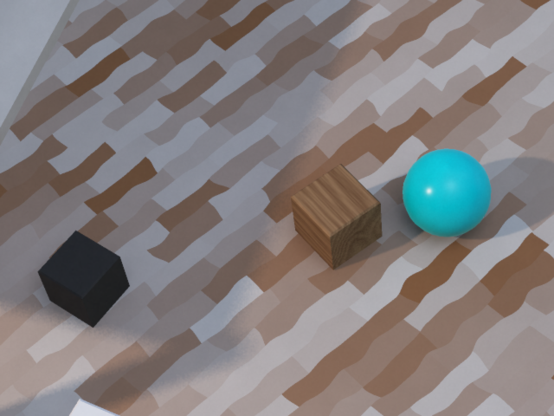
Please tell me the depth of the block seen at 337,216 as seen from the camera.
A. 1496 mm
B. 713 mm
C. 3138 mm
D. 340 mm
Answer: B. 713 mm
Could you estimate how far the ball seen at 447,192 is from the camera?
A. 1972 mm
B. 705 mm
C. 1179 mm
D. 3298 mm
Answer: B. 705 mm
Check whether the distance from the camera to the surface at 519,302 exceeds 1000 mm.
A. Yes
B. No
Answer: B. No
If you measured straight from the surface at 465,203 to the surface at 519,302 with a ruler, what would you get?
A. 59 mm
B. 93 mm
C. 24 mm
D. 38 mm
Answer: A. 59 mm
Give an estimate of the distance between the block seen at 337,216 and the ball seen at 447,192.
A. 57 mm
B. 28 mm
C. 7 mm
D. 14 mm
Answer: A. 57 mm
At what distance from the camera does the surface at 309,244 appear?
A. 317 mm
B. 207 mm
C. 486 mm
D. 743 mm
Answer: D. 743 mm
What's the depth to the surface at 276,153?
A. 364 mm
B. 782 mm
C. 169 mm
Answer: B. 782 mm
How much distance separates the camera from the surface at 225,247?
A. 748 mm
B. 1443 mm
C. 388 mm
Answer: A. 748 mm
